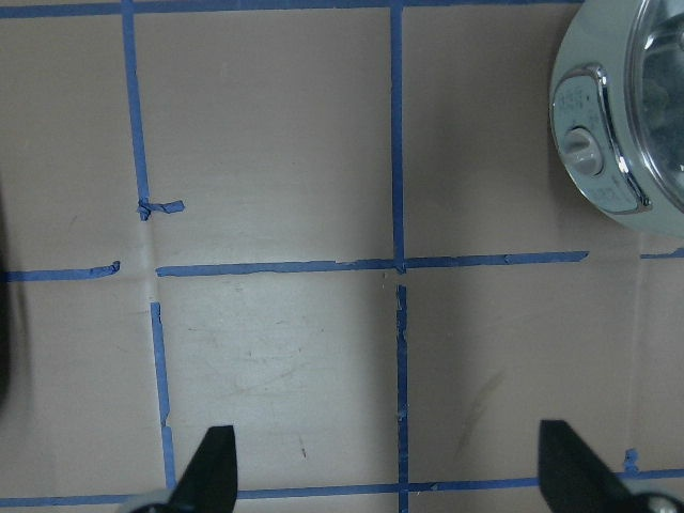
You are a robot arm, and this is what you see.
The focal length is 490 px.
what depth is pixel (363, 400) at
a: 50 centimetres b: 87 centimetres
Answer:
a
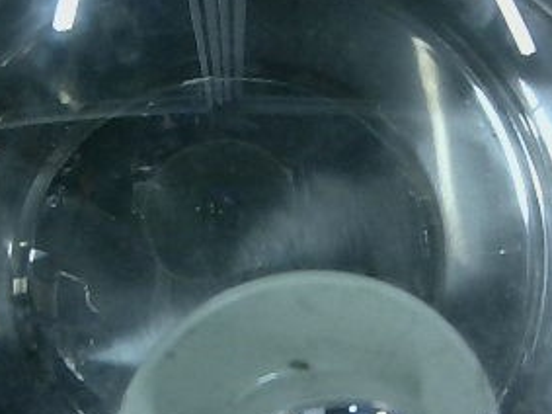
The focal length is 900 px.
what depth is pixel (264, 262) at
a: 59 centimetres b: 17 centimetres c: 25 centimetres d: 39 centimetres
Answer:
c
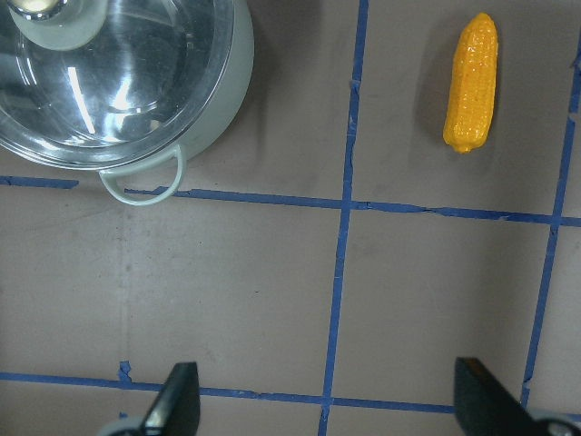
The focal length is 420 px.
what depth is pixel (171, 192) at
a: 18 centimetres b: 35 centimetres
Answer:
b
